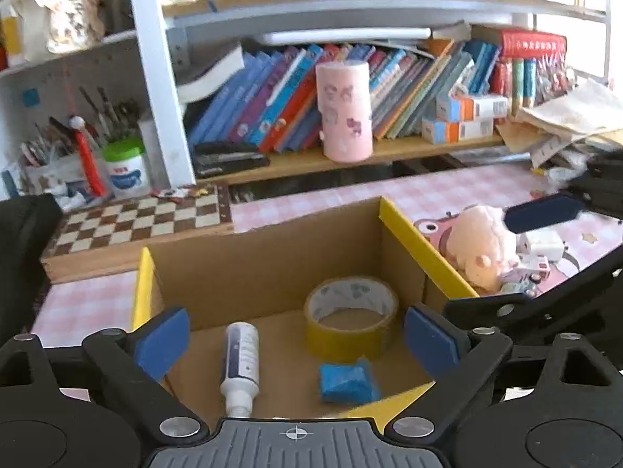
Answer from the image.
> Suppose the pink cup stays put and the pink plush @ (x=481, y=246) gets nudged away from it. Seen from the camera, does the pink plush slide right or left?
right
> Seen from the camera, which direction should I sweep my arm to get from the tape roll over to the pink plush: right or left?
right
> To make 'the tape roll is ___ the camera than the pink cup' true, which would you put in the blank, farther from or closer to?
closer to
